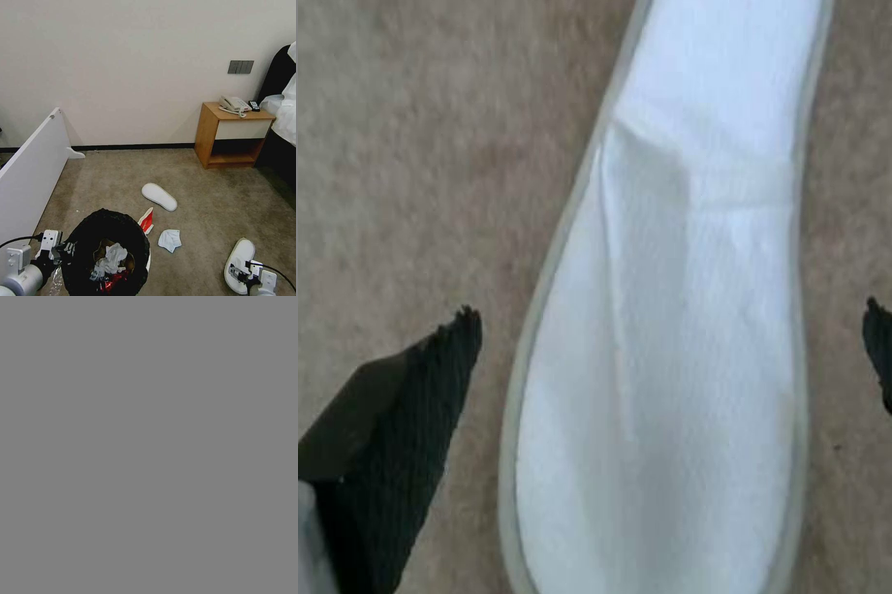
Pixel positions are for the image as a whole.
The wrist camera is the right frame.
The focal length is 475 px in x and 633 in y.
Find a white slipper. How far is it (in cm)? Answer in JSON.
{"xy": [683, 366], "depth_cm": 16.4}
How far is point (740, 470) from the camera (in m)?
0.158
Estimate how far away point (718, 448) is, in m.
0.158
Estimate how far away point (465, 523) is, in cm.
17.7
